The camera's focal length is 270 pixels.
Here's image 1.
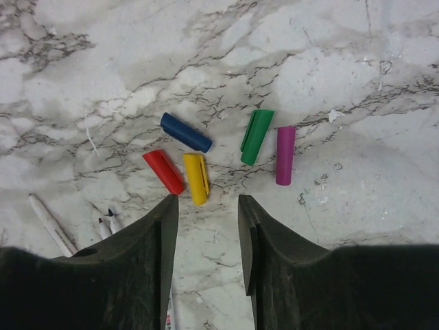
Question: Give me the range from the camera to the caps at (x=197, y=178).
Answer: 20.8 cm

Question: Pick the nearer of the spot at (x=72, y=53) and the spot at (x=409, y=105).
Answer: the spot at (x=409, y=105)

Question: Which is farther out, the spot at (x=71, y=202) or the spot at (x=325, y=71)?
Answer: the spot at (x=71, y=202)

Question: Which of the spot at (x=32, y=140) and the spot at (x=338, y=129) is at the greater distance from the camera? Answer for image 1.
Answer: the spot at (x=32, y=140)

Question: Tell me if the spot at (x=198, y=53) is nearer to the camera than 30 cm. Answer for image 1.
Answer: yep

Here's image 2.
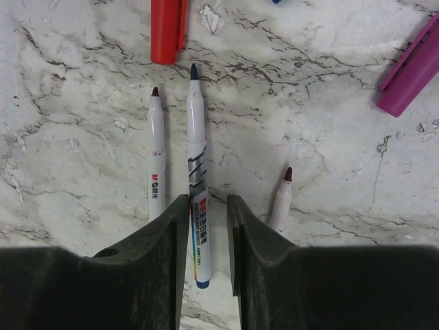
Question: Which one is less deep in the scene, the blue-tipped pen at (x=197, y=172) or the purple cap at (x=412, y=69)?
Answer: the purple cap

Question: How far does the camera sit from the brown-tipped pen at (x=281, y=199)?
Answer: 14.1 cm

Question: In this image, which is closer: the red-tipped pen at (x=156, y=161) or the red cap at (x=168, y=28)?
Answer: the red cap

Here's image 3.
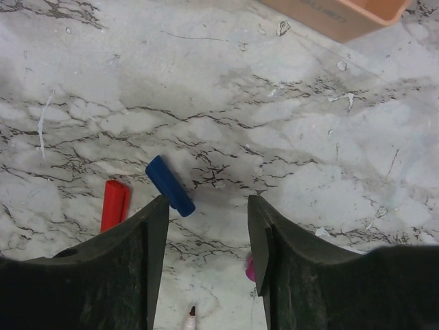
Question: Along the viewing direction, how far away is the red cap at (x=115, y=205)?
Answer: 16.8 cm

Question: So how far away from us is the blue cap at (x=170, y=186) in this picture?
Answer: 16.6 cm

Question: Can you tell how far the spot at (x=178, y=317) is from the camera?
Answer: 20.3 cm

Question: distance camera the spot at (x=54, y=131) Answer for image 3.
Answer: 16.6 cm

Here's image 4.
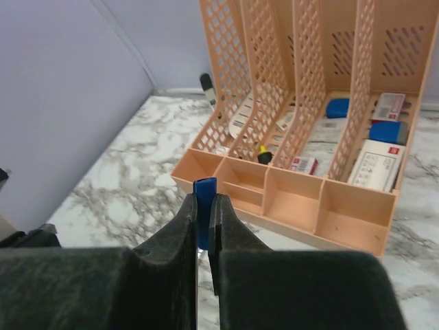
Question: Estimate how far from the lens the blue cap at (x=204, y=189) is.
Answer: 14.0 cm

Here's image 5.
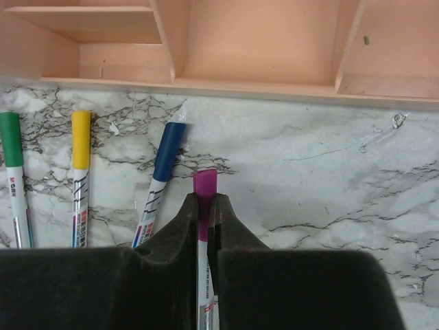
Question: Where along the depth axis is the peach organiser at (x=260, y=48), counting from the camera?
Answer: 14.1 cm

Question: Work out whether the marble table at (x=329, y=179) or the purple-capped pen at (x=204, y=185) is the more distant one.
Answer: the marble table

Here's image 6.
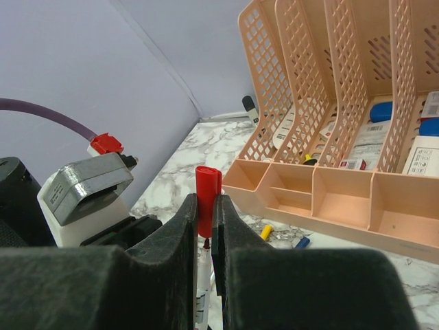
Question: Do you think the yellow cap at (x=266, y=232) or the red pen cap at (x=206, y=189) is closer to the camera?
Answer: the red pen cap

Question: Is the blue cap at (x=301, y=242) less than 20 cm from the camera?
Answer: nope

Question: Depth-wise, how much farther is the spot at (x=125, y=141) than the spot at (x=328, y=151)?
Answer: 33.4 cm

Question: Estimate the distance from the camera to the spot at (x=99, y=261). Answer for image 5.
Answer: 3.3 cm

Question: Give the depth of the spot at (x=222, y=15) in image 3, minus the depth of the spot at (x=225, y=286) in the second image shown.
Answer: -3.2 cm

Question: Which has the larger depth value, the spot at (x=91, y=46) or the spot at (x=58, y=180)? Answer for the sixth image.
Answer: the spot at (x=91, y=46)

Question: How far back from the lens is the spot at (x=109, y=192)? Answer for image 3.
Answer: 16.7 cm

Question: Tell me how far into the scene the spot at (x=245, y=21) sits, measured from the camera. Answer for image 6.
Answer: 49.2 cm

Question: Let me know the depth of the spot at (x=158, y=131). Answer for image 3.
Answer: 16.7 cm

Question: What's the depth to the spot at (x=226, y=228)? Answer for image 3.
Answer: 18.4 cm

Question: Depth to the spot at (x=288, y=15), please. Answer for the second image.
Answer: 11.2 cm

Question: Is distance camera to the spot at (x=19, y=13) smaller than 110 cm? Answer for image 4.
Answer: yep

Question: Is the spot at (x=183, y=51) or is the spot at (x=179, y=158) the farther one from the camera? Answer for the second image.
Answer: the spot at (x=179, y=158)

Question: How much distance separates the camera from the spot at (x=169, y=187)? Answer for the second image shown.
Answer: 15.6 cm

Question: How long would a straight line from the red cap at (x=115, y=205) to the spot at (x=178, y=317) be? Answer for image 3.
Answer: 10.2 cm

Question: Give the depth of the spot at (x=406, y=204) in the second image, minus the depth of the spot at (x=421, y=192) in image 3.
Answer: -4.1 cm

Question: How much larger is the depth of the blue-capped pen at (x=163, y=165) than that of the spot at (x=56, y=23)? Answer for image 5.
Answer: 3.9 cm

